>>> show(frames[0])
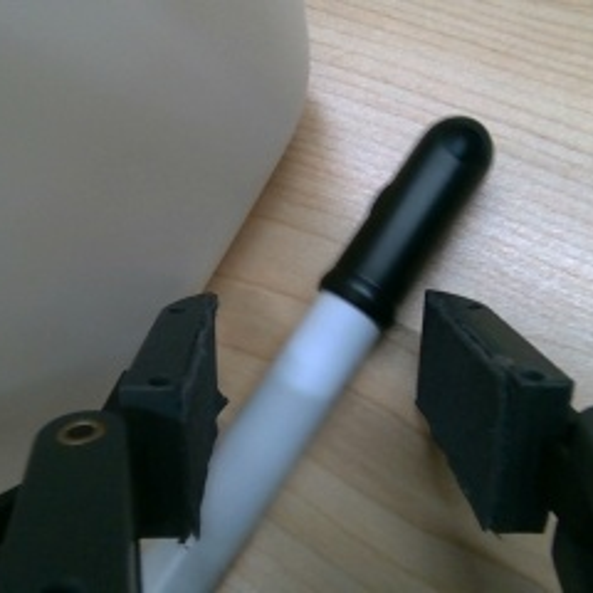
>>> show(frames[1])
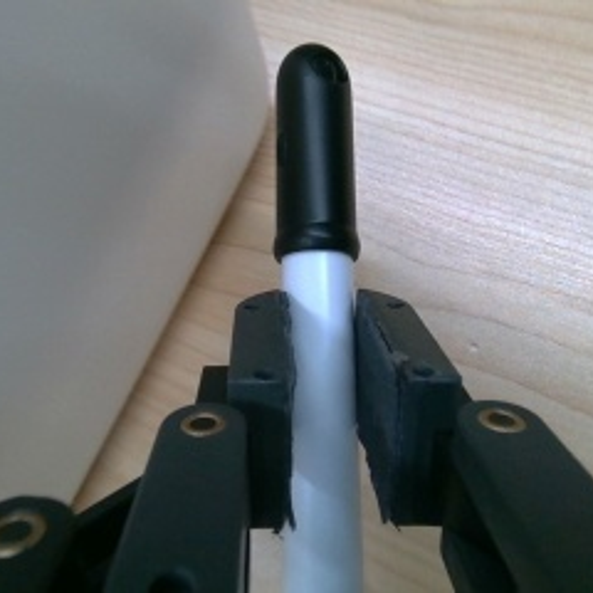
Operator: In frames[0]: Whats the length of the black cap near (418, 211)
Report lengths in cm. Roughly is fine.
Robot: 4cm
